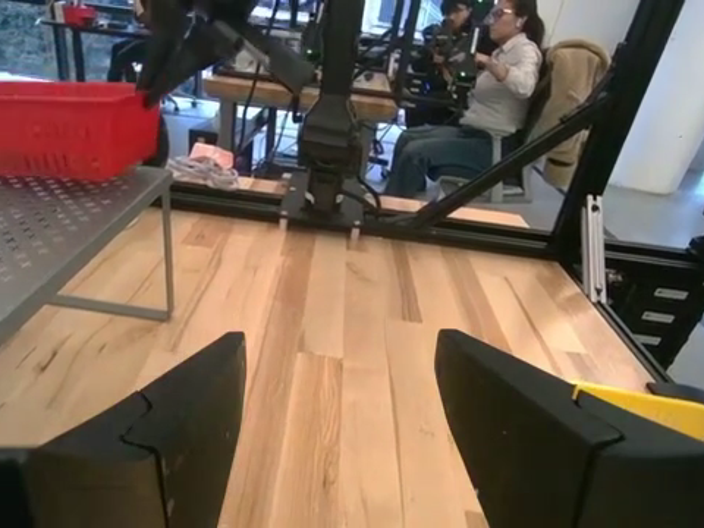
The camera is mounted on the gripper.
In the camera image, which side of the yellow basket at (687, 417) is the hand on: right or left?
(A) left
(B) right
(A) left
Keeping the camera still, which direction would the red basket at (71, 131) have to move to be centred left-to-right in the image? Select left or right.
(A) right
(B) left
(A) right
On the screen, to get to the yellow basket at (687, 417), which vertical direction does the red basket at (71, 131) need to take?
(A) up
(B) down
(B) down
